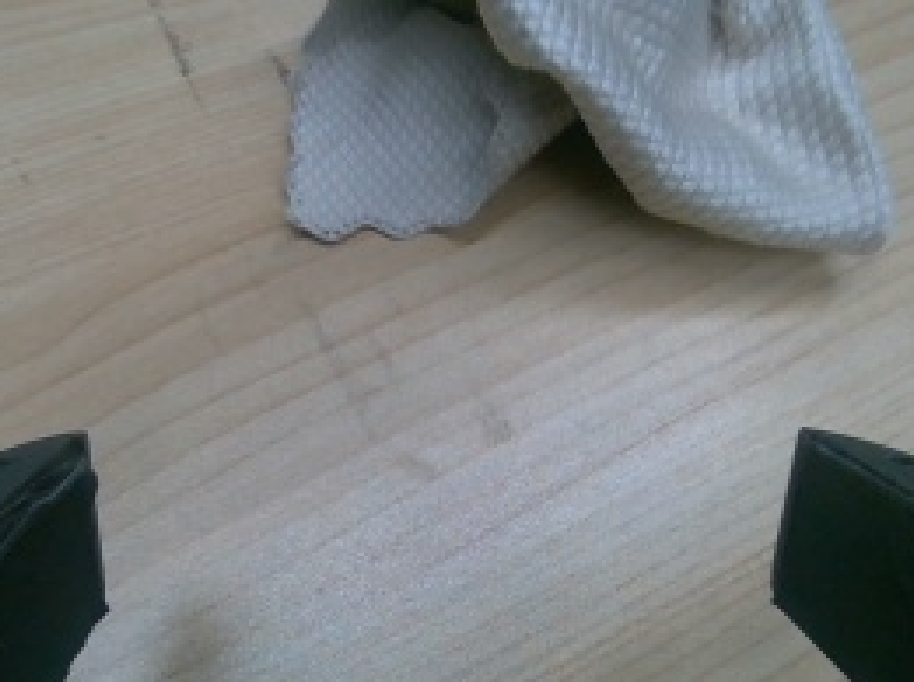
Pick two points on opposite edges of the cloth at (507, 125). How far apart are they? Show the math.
Actual span ≈ 11.5 cm
Edge pixels: (292, 125), (870, 125)
Apparent span = 870 - 292 = 578 px
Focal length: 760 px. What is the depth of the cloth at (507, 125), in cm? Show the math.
Depth = focal length * actual span / apparent span = 760 * 11.5 / 578 = 15.1 cm
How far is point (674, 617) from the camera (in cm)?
12.1
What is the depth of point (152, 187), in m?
0.16
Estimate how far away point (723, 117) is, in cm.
15.2
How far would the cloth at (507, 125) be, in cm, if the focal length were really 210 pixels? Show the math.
Depth = focal length * actual span / apparent span = 210 * 11.5 / 578 = 4.2 cm
